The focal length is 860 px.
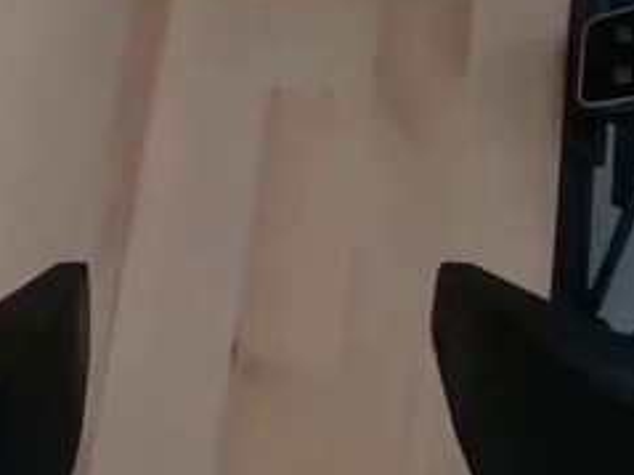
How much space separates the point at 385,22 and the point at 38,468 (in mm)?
309

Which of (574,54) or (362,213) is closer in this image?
(362,213)

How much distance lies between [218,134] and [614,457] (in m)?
0.260

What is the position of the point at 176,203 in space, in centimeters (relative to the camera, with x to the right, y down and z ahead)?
(-5.2, -1.3, 31.2)

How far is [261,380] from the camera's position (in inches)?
12.84

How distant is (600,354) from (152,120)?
0.806ft

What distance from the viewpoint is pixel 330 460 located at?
1.116 ft

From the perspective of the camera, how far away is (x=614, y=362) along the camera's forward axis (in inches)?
3.24

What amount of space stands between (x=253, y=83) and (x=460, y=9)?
112 mm

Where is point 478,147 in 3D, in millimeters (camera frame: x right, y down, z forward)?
(69, -40, 386)

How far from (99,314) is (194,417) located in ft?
0.170

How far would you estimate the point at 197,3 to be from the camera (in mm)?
319

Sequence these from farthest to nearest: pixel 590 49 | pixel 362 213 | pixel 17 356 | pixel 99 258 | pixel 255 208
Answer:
pixel 590 49, pixel 362 213, pixel 255 208, pixel 99 258, pixel 17 356

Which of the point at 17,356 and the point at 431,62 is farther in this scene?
the point at 431,62

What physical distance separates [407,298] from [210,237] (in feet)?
0.296

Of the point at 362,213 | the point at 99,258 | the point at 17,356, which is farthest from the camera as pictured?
the point at 362,213

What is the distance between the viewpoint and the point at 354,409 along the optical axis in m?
0.346

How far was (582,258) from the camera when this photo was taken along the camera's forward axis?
0.409m

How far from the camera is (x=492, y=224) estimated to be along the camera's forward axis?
15.25 inches

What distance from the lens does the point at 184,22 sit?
31.6 centimetres

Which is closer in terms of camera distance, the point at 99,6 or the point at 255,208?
the point at 99,6

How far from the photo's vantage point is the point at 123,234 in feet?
0.986

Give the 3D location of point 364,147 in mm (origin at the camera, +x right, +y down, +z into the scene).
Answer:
(18, -37, 355)
